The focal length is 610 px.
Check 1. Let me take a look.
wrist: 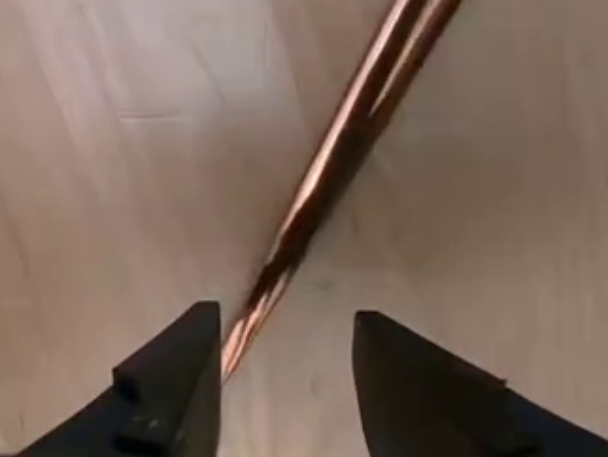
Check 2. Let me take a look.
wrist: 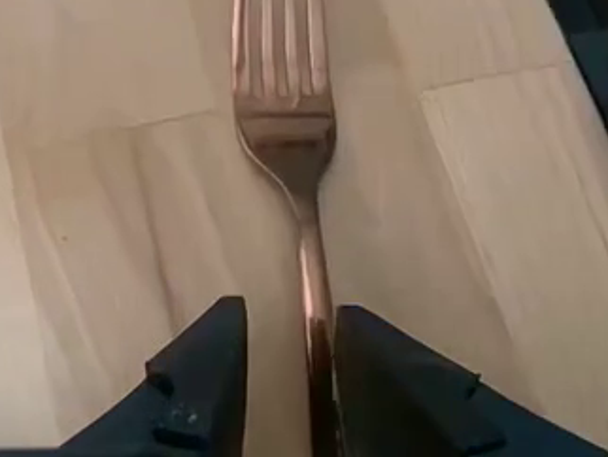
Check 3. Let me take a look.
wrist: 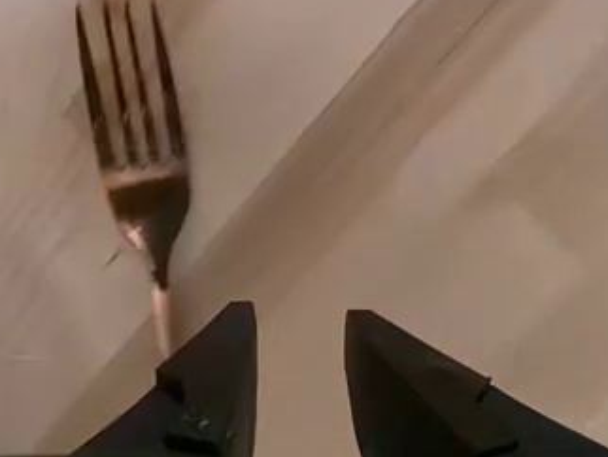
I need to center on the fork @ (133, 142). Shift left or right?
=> Relative to the gripper, the fork @ (133, 142) is on the left.
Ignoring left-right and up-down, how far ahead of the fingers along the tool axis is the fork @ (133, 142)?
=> Counting only the direction the gripper points, the fork @ (133, 142) is ahead of the jaw tips by 2 in.
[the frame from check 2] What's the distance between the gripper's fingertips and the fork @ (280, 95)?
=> The distance separating the fork @ (280, 95) from the fingertips is 2 in.
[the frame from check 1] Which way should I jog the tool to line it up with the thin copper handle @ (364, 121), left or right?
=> To line up with the thin copper handle @ (364, 121), the gripper must shift right.
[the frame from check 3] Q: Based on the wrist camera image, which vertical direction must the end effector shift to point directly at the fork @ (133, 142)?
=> In image space, the end effector points at the fork @ (133, 142) after moving up.
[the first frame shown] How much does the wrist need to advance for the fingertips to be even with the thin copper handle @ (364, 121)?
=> Projected onto the approach axis, the distance from the fingertips to the thin copper handle @ (364, 121) comes to 1 in.
